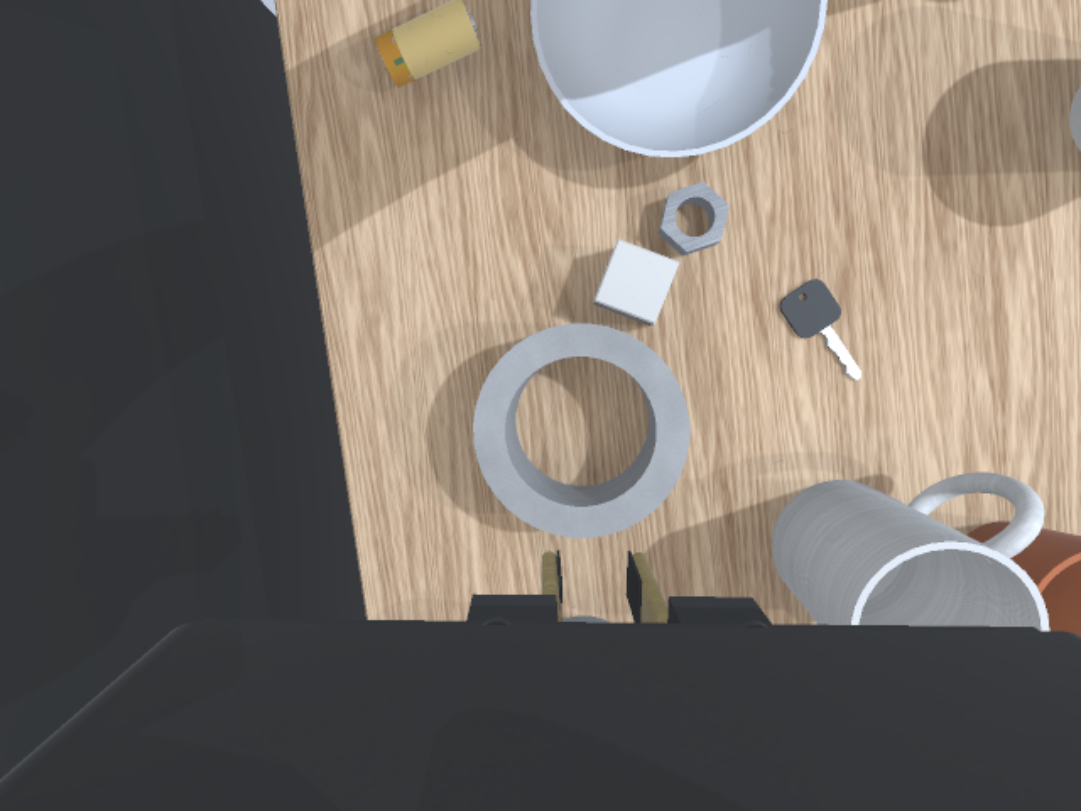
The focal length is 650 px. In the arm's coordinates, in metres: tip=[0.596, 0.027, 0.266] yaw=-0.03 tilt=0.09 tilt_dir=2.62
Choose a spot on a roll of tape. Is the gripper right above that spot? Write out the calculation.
Roll of tape: at (573, 500)
Where the gripper would land: (592, 426)
Gap right in the picture ≈ -0.009 m
Gap up in the picture ≈ -0.034 m
Picture right, in the arm's axes = (cos(yaw), sin(yaw)) = (cos(-0.03), sin(-0.03)) = (1.000, -0.030)
Picture up, in the arm's axes = (-sin(yaw), cos(yaw)) = (0.030, 1.000)
Move = gap right × picture right + gap up × picture up = -0.009 × (1.000, -0.030) + (-0.034) × (0.030, 1.000) = (-0.010, -0.034) m
New position = tip + move = (0.596, 0.027) + (-0.010, -0.034) = (0.586, -0.007) m
Length of the move = √((-0.010)² + (-0.034)²) = 0.035 m
Lined up (within 0.02 m)? 0.035 ≥ 0.02, so no
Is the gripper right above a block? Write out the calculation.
Block: at (635, 283)
Where the gripper would land: (592, 426)
Gap right in the picture ≈ 0.021 m
Gap up in the picture ≈ 0.079 m
Picture right, in the arm's axes = (cos(yaw), sin(yaw)) = (cos(-0.03), sin(-0.03)) = (1.000, -0.030)
Picture up, in the arm's axes = (-sin(yaw), cos(yaw)) = (0.030, 1.000)
Move = gap right × picture right + gap up × picture up = 0.021 × (1.000, -0.030) + 0.079 × (0.030, 1.000) = (0.023, 0.078) m
New position = tip + move = (0.596, 0.027) + (0.023, 0.078) = (0.619, 0.105) m
Length of the move = √(0.023² + 0.078²) = 0.081 m
Lined up (within 0.02 m)? 0.081 ≥ 0.02, so no
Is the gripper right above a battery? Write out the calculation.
Battery: at (428, 43)
Where the gripper would land: (592, 426)
Gap right in the picture ≈ -0.089 m
Gap up in the picture ≈ 0.200 m
Picture right, in the arm's axes = (cos(yaw), sin(yaw)) = (cos(-0.03), sin(-0.03)) = (1.000, -0.030)
Picture up, in the arm's axes = (-sin(yaw), cos(yaw)) = (0.030, 1.000)
Move = gap right × picture right + gap up × picture up = -0.089 × (1.000, -0.030) + 0.200 × (0.030, 1.000) = (-0.083, 0.203) m
New position = tip + move = (0.596, 0.027) + (-0.083, 0.203) = (0.513, 0.230) m
Length of the move = √((-0.083)² + 0.203²) = 0.219 m
Lined up (within 0.02 m)? 0.219 ≥ 0.02, so no
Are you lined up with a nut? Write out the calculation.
Nut: at (698, 198)
Where the gripper would land: (592, 426)
Gap right in the picture ≈ 0.053 m
Gap up in the picture ≈ 0.125 m
Picture right, in the arm's axes = (cos(yaw), sin(yaw)) = (cos(-0.03), sin(-0.03)) = (1.000, -0.030)
Picture up, in the arm's axes = (-sin(yaw), cos(yaw)) = (0.030, 1.000)
Move = gap right × picture right + gap up × picture up = 0.053 × (1.000, -0.030) + 0.125 × (0.030, 1.000) = (0.057, 0.123) m
New position = tip + move = (0.596, 0.027) + (0.057, 0.123) = (0.653, 0.150) m
Length of the move = √(0.057² + 0.123²) = 0.136 m
Lined up (within 0.02 m)? 0.136 ≥ 0.02, so no
